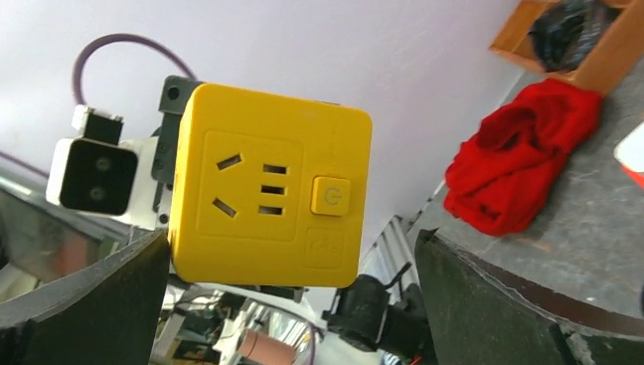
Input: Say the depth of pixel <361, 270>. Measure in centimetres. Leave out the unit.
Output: 90.2
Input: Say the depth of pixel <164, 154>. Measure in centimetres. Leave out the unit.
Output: 24.6
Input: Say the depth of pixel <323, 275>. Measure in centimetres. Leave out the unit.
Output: 12.7
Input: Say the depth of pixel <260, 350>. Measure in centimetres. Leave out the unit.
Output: 99.0
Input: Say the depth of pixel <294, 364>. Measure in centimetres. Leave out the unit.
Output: 97.7
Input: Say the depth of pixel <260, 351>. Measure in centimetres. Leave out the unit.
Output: 98.9
